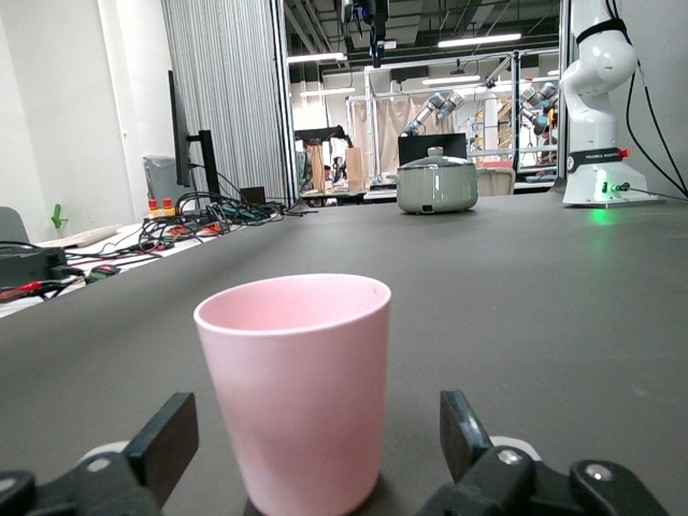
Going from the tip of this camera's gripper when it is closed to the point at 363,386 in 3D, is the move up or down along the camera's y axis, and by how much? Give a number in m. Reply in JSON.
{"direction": "up", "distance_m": 0.019}

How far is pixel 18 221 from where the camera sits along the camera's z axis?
2072 millimetres

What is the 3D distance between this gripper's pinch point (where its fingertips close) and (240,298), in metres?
0.061

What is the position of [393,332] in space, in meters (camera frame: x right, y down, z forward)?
(0.037, 0.057, 0.336)

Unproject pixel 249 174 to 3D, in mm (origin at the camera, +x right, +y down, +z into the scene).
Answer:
(-720, -647, 3068)

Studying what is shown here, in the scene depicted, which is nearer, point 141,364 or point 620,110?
point 141,364

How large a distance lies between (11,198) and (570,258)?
9.914 ft

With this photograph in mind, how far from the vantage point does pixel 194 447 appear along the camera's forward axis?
149 mm

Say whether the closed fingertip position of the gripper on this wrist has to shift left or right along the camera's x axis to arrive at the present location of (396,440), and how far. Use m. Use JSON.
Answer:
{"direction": "right", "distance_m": 0.034}

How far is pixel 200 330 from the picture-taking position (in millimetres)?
146

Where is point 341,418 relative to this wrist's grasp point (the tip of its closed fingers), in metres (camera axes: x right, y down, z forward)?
(0.008, -0.009, -0.023)

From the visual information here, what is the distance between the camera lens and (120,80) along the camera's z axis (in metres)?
2.496

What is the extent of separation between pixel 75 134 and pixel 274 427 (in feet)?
10.099

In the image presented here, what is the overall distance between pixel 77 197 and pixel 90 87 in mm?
682

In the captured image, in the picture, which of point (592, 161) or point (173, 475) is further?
point (592, 161)

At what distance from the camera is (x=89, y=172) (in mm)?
2613

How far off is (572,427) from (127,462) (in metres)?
0.190

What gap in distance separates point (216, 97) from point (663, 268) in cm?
309.4

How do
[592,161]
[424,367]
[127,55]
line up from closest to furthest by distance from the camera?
[424,367] → [592,161] → [127,55]

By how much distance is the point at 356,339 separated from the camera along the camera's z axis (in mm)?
135

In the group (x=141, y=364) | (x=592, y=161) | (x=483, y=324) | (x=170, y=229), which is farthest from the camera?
(x=170, y=229)

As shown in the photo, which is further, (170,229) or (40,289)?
(170,229)

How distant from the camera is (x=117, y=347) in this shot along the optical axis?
353 millimetres

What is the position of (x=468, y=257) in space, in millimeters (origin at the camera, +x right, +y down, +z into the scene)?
(175, -7, 603)

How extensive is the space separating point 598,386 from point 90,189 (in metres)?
3.034

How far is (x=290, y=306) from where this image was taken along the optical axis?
7.63 inches

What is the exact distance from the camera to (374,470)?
165 millimetres
